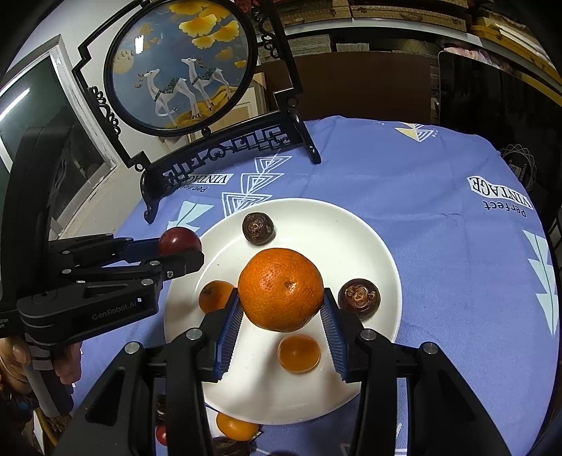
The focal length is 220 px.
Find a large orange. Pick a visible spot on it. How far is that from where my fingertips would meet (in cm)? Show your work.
Where the fingertips would meet: at (284, 298), depth ~ 12.9 cm
Large orange: at (280, 284), depth ~ 10.0 cm
Ahead = object depth - fingertip depth = 10.0 - 12.9 = -2.9 cm
Right of the fingertips ~ -0.2 cm
Down from the fingertips ~ -1.5 cm
Straight-line distance = sqrt(ahead**2 + right**2 + down**2) = sqrt((-2.9)**2 + (-0.2)**2 + (-1.5)**2) = 3.3 cm
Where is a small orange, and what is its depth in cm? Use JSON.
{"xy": [213, 296], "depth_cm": 20.6}
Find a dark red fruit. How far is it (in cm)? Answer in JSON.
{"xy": [176, 239], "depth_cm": 15.4}
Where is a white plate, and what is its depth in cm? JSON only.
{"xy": [256, 390], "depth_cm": 16.9}
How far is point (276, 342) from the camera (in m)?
0.20
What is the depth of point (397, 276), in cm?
17.9
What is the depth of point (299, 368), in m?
0.15
